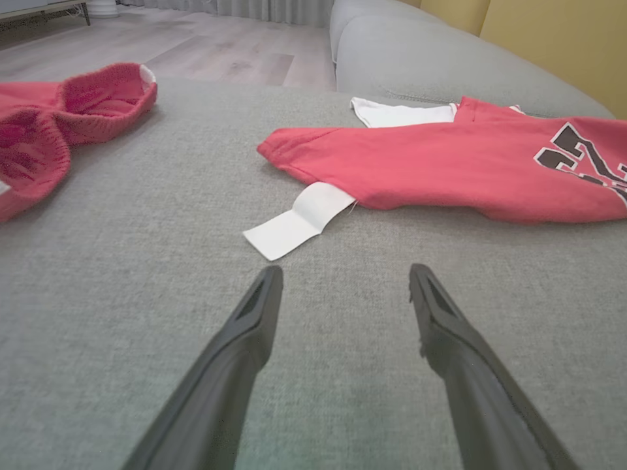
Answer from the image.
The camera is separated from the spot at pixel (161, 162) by 222 millimetres.
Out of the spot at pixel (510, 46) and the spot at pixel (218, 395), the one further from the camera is the spot at pixel (510, 46).
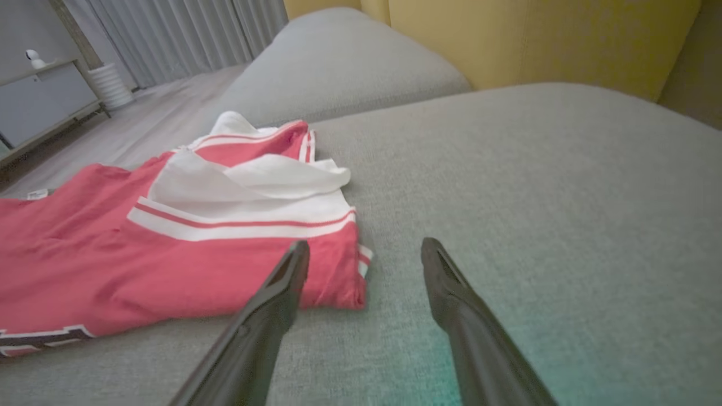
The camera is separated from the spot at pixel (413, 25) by 878 millimetres.
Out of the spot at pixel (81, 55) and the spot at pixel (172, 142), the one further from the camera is the spot at pixel (81, 55).
